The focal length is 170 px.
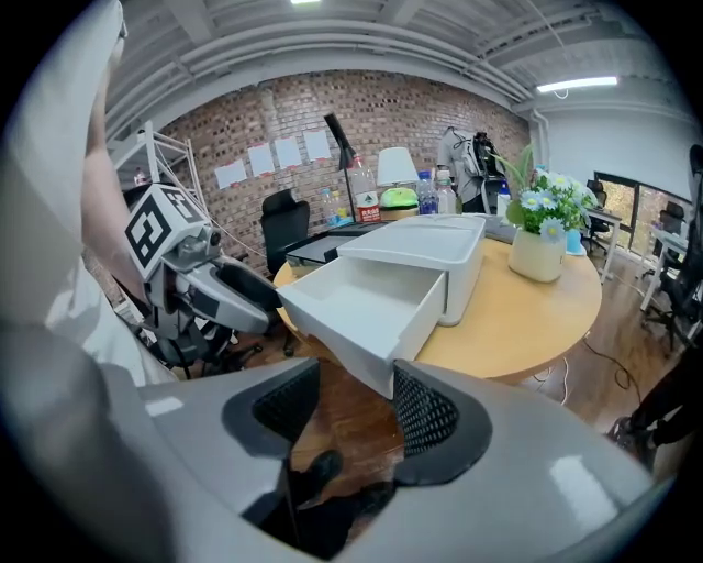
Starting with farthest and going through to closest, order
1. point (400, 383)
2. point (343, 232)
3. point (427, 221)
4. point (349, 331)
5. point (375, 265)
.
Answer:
point (343, 232), point (427, 221), point (375, 265), point (349, 331), point (400, 383)

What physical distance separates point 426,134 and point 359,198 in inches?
75.67

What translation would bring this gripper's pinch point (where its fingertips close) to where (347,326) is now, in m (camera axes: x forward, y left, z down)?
(0.021, -0.003, -0.017)

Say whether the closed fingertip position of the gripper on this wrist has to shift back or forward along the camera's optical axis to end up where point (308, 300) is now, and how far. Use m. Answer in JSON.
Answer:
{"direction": "forward", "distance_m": 0.064}

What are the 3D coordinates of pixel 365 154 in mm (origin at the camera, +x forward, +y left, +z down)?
(1494, -133, -1314)

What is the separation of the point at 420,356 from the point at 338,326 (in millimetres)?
97

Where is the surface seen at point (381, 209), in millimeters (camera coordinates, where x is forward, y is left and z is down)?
(638, -118, -287)

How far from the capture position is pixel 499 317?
17.0 centimetres

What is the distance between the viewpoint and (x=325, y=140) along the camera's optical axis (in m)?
1.34

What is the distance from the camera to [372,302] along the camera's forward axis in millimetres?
232

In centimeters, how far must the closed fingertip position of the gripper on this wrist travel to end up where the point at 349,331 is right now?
2.3

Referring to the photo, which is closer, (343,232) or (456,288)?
(456,288)

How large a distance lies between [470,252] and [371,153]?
1877mm

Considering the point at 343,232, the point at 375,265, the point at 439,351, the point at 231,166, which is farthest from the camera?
the point at 231,166

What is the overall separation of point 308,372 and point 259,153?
1917 millimetres

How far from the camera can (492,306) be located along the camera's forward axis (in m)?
0.19

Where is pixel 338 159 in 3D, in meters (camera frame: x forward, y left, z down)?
(1.453, 0.136, -1.205)

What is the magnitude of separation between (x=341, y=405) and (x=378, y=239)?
2.840 feet

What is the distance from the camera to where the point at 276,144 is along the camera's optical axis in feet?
4.09

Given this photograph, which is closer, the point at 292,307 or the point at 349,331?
the point at 349,331

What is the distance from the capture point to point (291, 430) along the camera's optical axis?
3.01 inches

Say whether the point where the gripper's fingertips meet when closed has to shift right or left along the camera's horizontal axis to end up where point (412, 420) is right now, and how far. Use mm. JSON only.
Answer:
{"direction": "right", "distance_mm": 42}

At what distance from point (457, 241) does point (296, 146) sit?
5.875ft

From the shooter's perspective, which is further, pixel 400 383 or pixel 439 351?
pixel 439 351

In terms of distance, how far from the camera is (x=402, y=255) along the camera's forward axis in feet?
0.63

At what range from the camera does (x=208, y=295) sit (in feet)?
0.39

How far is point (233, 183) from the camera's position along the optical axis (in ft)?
4.21
